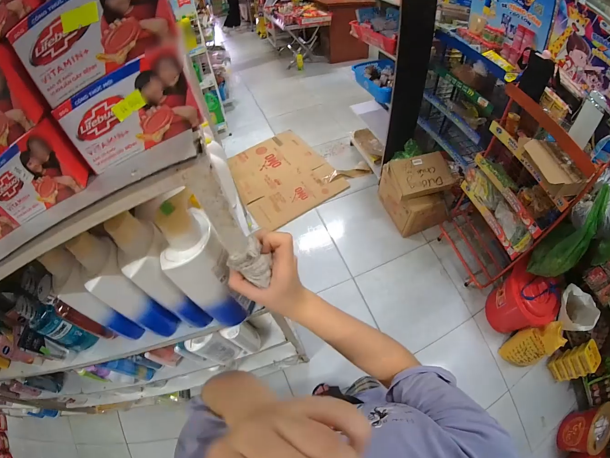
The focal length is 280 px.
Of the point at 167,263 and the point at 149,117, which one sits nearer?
the point at 149,117

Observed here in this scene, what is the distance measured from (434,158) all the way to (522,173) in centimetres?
61.7

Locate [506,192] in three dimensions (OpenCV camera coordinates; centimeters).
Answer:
(81.2, -14.5, 90.2)

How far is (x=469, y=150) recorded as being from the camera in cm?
143.9

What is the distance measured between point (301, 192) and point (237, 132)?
81.4 cm

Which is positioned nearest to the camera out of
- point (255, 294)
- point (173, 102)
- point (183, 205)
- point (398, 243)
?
point (173, 102)

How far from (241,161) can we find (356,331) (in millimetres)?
1791

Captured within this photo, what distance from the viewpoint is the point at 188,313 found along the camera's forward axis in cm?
35.7

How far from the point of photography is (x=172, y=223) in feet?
0.78

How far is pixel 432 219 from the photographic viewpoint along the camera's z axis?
1390mm

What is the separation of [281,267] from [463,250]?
1.46m

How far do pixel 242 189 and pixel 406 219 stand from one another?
1009 millimetres

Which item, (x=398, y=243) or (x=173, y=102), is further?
(x=398, y=243)

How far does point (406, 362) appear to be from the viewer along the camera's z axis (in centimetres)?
32.3

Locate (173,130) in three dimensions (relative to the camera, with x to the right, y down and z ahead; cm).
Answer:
(-8.6, -6.4, 16.0)

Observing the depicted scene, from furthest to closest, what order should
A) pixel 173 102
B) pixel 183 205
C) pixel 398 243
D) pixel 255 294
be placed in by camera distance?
pixel 398 243 → pixel 255 294 → pixel 183 205 → pixel 173 102

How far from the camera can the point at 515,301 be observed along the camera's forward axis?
948mm

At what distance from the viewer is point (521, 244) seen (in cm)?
92.8

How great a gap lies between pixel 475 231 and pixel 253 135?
167.9 centimetres

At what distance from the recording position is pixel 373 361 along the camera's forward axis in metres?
0.32

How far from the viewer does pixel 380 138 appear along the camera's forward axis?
1634 millimetres

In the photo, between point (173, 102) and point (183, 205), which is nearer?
point (173, 102)

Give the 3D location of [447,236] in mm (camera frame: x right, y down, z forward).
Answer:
(817, 45, 1448)
